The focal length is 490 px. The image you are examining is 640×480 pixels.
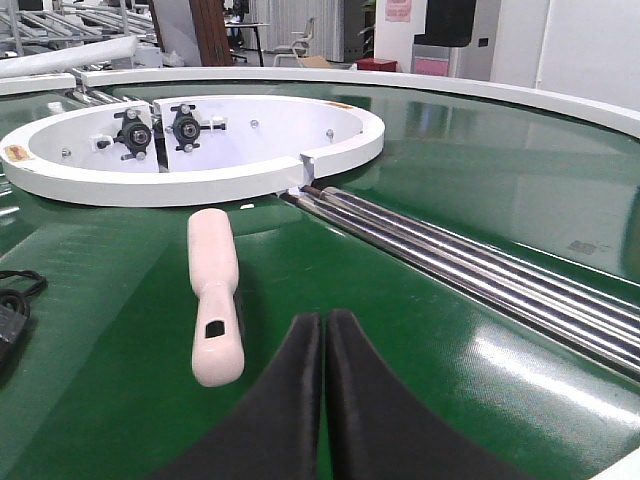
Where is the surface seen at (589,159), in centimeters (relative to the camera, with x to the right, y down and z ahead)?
(45.4, -11.1, 85.2)

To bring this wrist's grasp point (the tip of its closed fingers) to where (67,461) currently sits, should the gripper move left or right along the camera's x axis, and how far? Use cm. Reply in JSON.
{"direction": "left", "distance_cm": 15.0}

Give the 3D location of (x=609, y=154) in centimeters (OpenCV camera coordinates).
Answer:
(50.6, -12.4, 88.5)

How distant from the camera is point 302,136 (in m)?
1.11

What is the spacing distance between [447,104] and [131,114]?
77.9cm

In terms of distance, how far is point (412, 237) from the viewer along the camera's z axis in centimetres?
56.3

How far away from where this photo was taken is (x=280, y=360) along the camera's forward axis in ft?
0.31

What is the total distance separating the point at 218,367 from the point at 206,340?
0.062ft

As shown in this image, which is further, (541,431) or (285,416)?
(541,431)

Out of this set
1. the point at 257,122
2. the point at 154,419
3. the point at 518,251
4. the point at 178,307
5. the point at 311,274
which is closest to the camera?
the point at 154,419

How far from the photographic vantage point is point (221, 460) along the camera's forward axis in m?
0.06

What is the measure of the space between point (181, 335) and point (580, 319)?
12.98 inches

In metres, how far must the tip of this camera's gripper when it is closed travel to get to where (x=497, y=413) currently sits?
0.25

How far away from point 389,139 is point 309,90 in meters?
0.59

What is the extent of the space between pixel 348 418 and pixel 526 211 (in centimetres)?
62.6

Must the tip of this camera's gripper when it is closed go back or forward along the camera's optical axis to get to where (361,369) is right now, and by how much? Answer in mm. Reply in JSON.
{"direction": "back", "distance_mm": 32}

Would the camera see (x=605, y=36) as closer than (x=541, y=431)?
No

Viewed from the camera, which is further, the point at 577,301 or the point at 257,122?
the point at 257,122

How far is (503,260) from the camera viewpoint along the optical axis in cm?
51.4

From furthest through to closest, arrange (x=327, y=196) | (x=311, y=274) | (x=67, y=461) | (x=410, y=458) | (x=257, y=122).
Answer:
(x=257, y=122)
(x=327, y=196)
(x=311, y=274)
(x=67, y=461)
(x=410, y=458)

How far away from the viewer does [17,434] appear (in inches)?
12.07

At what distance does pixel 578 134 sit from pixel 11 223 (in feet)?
3.28

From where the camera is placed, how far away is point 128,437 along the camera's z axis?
1.001 feet

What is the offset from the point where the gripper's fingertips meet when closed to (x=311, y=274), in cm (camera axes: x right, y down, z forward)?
(-1.2, 2.0, 36.3)

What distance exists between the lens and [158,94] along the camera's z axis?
54.51 inches

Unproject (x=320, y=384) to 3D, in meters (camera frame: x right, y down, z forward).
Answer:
(-0.001, 0.034, 0.105)

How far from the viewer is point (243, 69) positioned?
164.0 cm
